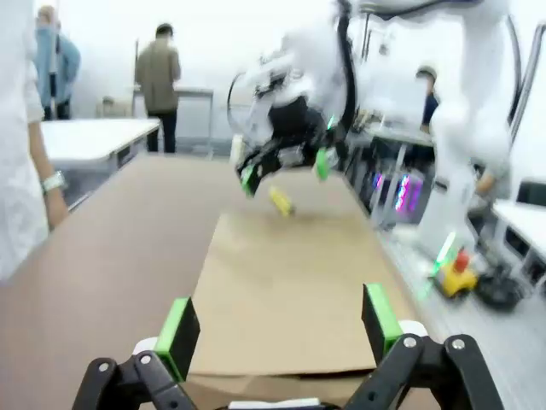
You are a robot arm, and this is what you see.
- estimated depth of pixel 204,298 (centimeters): 25.7
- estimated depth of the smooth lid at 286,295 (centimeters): 27.0
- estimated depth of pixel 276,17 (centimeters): 334.8
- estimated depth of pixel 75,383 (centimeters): 22.3
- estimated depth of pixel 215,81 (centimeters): 364.0
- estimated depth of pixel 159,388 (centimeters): 8.1
